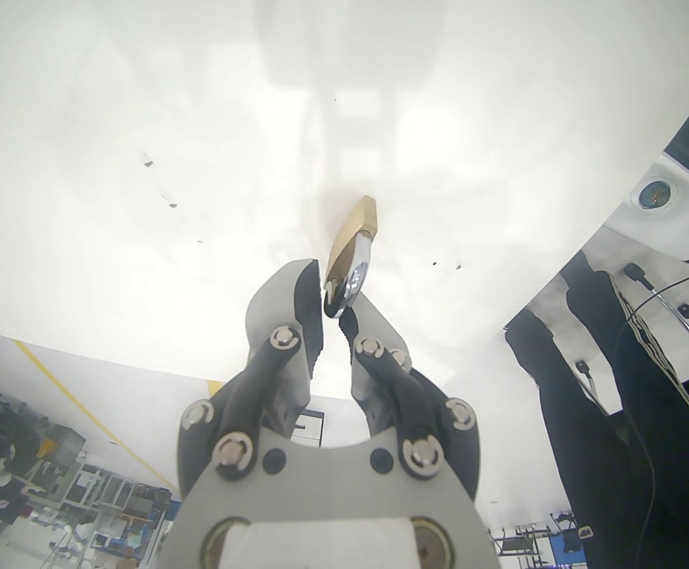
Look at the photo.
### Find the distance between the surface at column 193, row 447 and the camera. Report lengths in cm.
6.6 cm

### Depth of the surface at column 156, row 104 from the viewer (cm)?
11.1 cm

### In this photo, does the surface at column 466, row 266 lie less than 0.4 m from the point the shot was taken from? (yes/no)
yes

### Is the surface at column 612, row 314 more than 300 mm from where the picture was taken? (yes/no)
yes

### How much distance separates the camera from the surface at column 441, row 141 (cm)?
11.9 cm

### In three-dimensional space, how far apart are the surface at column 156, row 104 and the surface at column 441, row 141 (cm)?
13.3 cm

